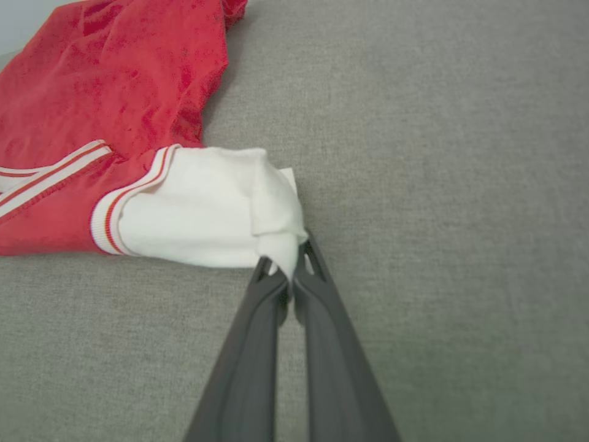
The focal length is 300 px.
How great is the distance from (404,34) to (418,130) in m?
0.100

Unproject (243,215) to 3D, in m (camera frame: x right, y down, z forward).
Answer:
(-0.024, -0.003, 0.138)

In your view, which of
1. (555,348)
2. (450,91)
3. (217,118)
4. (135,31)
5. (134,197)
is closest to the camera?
(555,348)

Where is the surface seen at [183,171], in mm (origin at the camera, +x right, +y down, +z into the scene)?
(-60, -27, 158)

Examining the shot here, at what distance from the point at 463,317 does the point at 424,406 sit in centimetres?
4.2

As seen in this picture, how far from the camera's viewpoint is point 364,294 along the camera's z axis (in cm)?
14.8

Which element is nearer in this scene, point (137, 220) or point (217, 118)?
point (137, 220)

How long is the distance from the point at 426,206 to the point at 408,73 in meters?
0.103

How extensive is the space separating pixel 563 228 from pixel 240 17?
30.0 centimetres

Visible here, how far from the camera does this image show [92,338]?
16.6cm

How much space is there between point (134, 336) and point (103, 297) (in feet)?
0.110

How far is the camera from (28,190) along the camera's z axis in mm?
193

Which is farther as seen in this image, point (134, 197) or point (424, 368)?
point (134, 197)

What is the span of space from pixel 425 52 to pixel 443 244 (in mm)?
146

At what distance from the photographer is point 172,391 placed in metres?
0.148

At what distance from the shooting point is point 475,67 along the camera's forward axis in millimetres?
196

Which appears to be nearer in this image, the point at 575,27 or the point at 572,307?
the point at 572,307

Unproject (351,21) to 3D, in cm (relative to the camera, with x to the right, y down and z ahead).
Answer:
(4.8, -16.7, 24.6)

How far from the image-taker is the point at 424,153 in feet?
0.566

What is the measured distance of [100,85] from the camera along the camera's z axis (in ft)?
0.825

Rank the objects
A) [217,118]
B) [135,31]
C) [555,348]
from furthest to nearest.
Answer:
[135,31] → [217,118] → [555,348]

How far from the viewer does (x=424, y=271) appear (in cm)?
14.7

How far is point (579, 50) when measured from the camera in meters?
0.191
